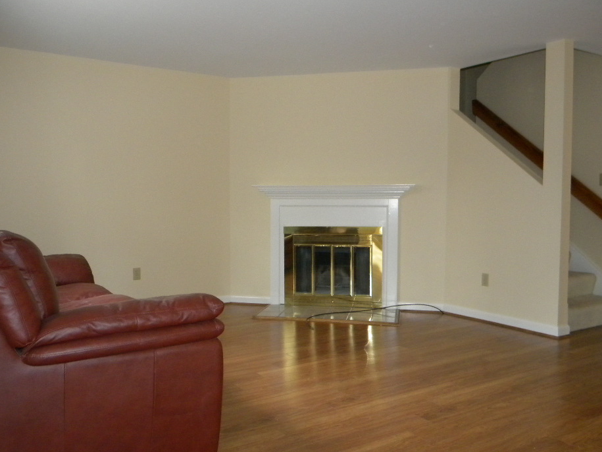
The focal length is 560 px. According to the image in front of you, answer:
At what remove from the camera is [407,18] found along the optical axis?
12.2ft

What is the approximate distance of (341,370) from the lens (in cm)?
348

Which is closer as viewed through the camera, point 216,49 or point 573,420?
point 573,420

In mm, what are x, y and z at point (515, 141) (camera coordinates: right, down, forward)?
(2088, -823, 5521)

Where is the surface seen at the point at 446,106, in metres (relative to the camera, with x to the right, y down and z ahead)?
(1.32, -1.08, 5.14)

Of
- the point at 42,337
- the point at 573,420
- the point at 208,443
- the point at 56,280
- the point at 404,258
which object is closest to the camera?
the point at 42,337

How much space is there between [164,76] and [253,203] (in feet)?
4.74

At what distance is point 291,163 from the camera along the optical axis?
5.44 m

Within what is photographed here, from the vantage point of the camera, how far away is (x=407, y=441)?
8.19 feet

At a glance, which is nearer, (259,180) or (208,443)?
(208,443)

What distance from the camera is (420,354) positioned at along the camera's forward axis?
12.7 feet

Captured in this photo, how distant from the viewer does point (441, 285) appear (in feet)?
17.3

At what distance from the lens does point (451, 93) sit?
16.8 ft

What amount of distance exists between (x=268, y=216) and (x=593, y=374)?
10.2 ft

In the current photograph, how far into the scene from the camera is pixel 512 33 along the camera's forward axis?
13.5 feet

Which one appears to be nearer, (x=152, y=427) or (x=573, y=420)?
(x=152, y=427)

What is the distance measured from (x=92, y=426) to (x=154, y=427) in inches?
8.8

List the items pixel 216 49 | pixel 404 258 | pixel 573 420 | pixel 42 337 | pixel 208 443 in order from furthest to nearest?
pixel 404 258 > pixel 216 49 > pixel 573 420 > pixel 208 443 > pixel 42 337

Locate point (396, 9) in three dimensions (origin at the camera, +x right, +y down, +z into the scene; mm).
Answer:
(594, -1347, 3530)

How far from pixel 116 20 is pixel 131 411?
108 inches

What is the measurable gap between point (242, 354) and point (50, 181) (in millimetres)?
2210

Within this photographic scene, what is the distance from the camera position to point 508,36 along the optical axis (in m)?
4.18

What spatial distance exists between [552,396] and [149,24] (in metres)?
3.40
